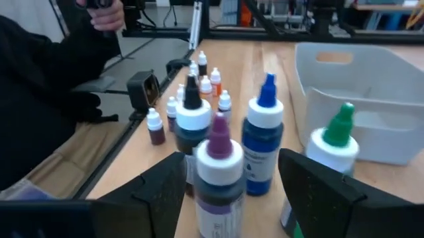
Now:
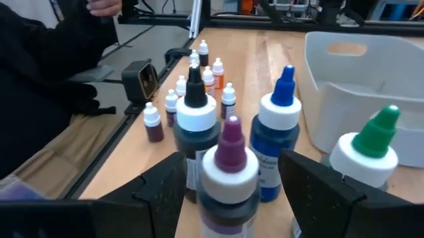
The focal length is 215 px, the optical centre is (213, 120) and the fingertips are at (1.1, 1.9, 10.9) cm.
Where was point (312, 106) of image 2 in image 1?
[301, 109]
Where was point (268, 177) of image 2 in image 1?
[257, 172]
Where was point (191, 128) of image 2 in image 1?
[189, 127]
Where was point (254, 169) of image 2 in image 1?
[239, 157]
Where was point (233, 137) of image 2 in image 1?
[221, 129]
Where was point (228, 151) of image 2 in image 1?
[217, 140]
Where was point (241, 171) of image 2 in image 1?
[227, 157]
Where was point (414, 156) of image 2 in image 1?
[393, 154]
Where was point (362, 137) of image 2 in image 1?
[329, 131]
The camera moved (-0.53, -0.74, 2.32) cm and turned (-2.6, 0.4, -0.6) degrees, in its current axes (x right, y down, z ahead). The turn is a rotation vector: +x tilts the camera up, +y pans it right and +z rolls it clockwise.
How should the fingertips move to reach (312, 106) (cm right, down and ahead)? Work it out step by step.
Same point in image 1: (301, 109)
Lens distortion: small
With the camera's turn undone = (301, 109) rotated by (2.6, -0.4, 0.6) degrees = (300, 100)
Parallax in x = 300 - 312 = -12 px
Pixels from centre = 300 - 213 = 87 px
Depth = (focal length * move right - pixels from centre * move ahead) / parallax = (215 * (-0.53) - 87 * 2.32) / (-12) = (-113.95 - 201.84) / (-12) = -315.79 / (-12) = 26.3 cm
Right of the camera = (x - centre x) * depth / focal length = (312 - 213) * 26.3 / 215 = 12.1 cm
Down from the camera = (y - centre y) * depth / focal length = (106 - 120) * 26.3 / 215 = -1.7 cm
From the fingertips = (right, down, depth) - fingertips = (12.1, -1.7, 26.3) - (1.1, 1.9, 10.9) = (11.0, -3.6, 15.4) cm
Is that point where the fingertips would close? no
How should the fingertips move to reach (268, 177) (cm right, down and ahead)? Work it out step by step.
Same point in image 1: (257, 172)
Lens distortion: small
With the camera's turn undone = (257, 172) rotated by (2.6, -0.4, 0.6) degrees = (255, 162)
Parallax in y = 162 - 177 = -15 px
Pixels from centre = 162 - 120 = 42 px
Depth = (focal length * move down - pixels from centre * move ahead) / parallax = (215 * (-0.74) - 42 * 2.32) / (-15) = (-159.1 - 97.44) / (-15) = -256.54 / (-15) = 17.1 cm
Right of the camera = (x - centre x) * depth / focal length = (268 - 213) * 17.1 / 215 = 4.4 cm
Down from the camera = (y - centre y) * depth / focal length = (177 - 120) * 17.1 / 215 = 4.5 cm
From the fingertips = (right, down, depth) - fingertips = (4.4, 4.5, 17.1) - (1.1, 1.9, 10.9) = (3.3, 2.6, 6.2) cm
Is that point where the fingertips would close? no
